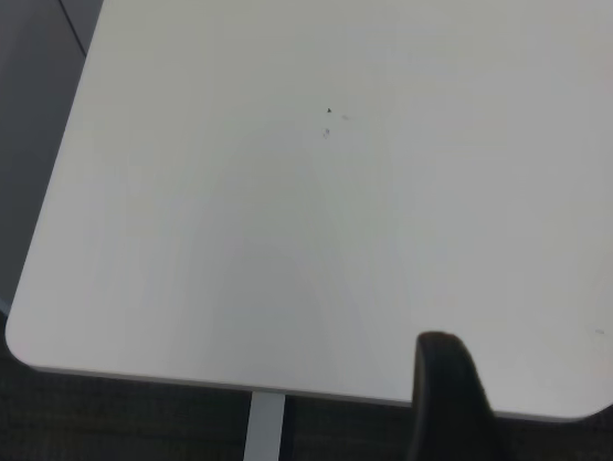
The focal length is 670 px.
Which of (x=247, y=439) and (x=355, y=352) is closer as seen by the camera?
(x=355, y=352)

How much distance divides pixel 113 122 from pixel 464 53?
30.5 centimetres

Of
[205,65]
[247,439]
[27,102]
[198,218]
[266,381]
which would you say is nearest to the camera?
[266,381]

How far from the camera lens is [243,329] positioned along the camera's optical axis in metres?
0.481

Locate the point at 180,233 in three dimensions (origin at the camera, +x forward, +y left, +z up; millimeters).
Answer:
(517, 96, -3)

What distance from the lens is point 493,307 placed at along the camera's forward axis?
1.585 ft

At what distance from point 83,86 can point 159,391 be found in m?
0.907

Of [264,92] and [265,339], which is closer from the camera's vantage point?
[265,339]

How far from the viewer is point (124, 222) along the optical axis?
20.59 inches

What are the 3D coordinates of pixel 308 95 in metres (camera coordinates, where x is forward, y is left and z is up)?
(0.572, -0.002, 0.114)

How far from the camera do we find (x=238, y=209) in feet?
1.722

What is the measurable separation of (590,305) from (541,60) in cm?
22.1

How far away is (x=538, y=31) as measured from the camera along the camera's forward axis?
59.6 centimetres

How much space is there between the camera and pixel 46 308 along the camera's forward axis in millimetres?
493

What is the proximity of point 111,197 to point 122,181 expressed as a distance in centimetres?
1.6

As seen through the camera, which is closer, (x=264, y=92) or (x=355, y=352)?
(x=355, y=352)

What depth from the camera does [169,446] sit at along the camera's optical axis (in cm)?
132.0

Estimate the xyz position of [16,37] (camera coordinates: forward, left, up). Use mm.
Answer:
(1038, 443, 295)

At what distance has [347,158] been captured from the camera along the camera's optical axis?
1.781 ft

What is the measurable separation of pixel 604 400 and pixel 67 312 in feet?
1.229

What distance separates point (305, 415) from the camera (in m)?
1.337

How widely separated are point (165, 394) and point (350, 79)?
0.964 meters

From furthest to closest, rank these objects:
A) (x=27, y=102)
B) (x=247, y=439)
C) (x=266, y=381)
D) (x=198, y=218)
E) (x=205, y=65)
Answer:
1. (x=247, y=439)
2. (x=27, y=102)
3. (x=205, y=65)
4. (x=198, y=218)
5. (x=266, y=381)
